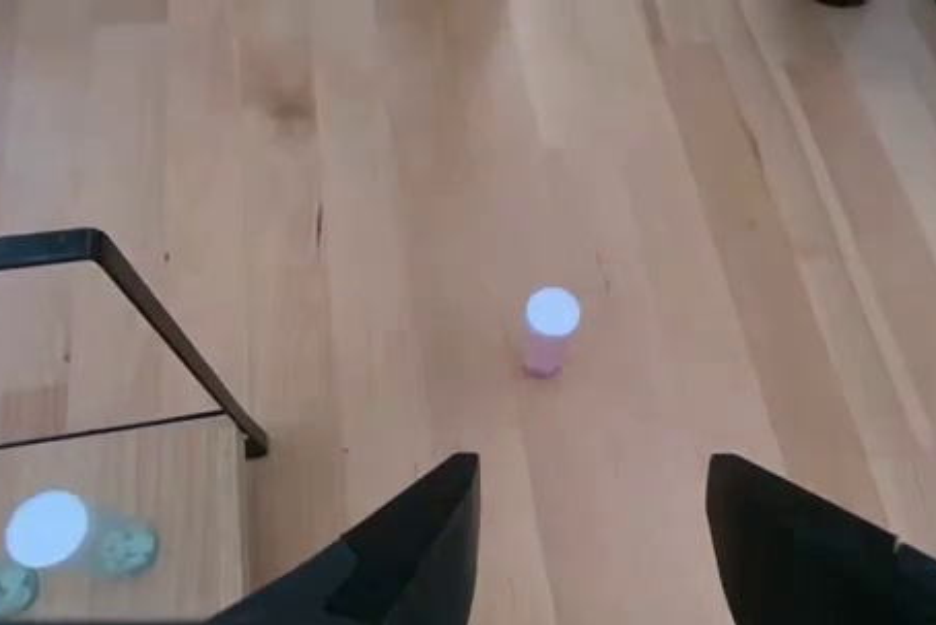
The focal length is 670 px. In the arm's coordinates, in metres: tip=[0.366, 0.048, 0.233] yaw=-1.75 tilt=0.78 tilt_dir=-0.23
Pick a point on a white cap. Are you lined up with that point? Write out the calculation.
White cap: at (50, 518)
Spot straight below the gripper: (526, 610)
Gap right in the picture ~ -0.170 m
Gap up in the picture ~ 0.020 m
Picture right, in the arm's axes = (cos(yaw), sin(yaw)) = (cos(-1.75), sin(-1.75)) = (-0.178, -0.984)
Picture up, in the arm's axes = (-sin(yaw), cos(yaw)) = (0.984, -0.178)
Move = gap right * picture right + gap up * picture up = -0.170 * (-0.178, -0.984) + 0.020 * (0.984, -0.178) = (0.050, 0.164) m
New position = tip + move = (0.366, 0.048) + (0.050, 0.164) = (0.416, 0.212) m
Length of the move = sqrt(0.050**2 + 0.164**2) = 0.171 m
Lined up (within 0.02 m)? 0.171 >= 0.02, so no
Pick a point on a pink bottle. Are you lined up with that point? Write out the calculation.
Pink bottle: at (551, 308)
Spot straight below the gripper: (526, 610)
Gap right in the picture ~ 0.009 m
Gap up in the picture ~ 0.134 m
Picture right, in the arm's axes = (cos(yaw), sin(yaw)) = (cos(-1.75), sin(-1.75)) = (-0.178, -0.984)
Picture up, in the arm's axes = (-sin(yaw), cos(yaw)) = (0.984, -0.178)
Move = gap right * picture right + gap up * picture up = 0.009 * (-0.178, -0.984) + 0.134 * (0.984, -0.178) = (0.130, -0.033) m
New position = tip + move = (0.366, 0.048) + (0.130, -0.033) = (0.496, 0.015) m
Length of the move = sqrt(0.130**2 + (-0.033)**2) = 0.134 m
Lined up (within 0.02 m)? 0.134 >= 0.02, so no
